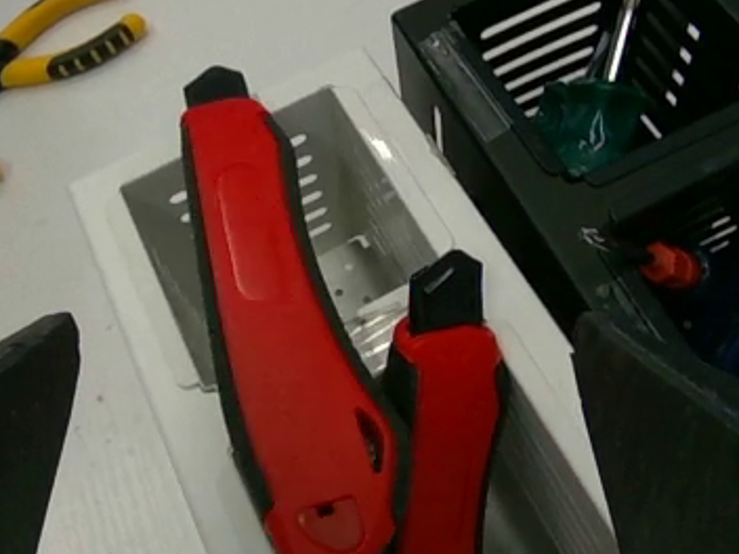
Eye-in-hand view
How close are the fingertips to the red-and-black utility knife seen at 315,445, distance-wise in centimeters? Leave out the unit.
5.0

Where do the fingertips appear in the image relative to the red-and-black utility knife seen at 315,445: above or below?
above

